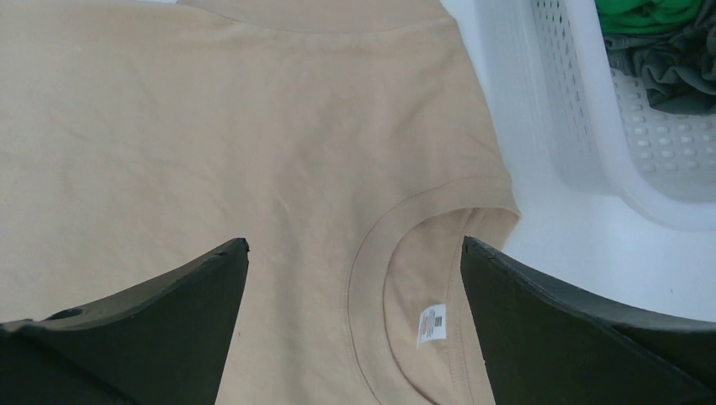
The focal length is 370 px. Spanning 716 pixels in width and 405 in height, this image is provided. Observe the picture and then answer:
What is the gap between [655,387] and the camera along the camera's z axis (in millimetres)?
56

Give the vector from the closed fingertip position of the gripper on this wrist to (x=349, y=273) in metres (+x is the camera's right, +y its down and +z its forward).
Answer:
(-0.003, 0.033, 0.112)

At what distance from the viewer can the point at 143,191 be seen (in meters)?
0.28

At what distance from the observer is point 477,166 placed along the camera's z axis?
0.27 metres

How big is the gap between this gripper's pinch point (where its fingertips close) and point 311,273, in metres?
0.12

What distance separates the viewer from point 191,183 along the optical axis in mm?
276

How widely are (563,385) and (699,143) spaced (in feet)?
0.97

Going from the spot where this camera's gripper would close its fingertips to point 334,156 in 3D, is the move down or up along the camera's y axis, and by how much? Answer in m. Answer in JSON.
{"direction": "up", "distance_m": 0.053}

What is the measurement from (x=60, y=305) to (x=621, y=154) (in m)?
0.36

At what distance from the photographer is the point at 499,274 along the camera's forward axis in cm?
10.9

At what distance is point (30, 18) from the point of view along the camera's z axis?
307 millimetres

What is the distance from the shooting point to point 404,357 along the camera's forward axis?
0.824 feet

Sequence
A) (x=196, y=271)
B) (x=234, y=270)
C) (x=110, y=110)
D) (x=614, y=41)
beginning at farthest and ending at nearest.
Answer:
(x=110, y=110)
(x=614, y=41)
(x=234, y=270)
(x=196, y=271)

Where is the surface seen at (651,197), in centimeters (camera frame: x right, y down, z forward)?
(13.5, -0.3, 16.5)

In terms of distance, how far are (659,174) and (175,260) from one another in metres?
0.36

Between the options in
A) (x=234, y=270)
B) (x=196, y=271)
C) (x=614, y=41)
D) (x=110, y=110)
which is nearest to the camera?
(x=196, y=271)

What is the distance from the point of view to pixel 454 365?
9.82 inches

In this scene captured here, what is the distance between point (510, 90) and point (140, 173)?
0.969ft

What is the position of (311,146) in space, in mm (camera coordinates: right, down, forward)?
(-34, -44, 280)

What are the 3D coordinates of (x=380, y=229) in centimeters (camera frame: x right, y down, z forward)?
(1.8, 1.8, 26.7)

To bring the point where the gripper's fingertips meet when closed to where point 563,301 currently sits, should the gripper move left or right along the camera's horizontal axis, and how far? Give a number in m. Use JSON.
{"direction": "right", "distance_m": 0.048}

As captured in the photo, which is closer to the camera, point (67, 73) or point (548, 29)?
point (548, 29)

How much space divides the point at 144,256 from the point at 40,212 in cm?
9.1

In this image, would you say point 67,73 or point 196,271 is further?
point 67,73

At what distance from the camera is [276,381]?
25.0 centimetres

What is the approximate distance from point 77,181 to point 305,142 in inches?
7.05

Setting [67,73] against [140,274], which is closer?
[140,274]
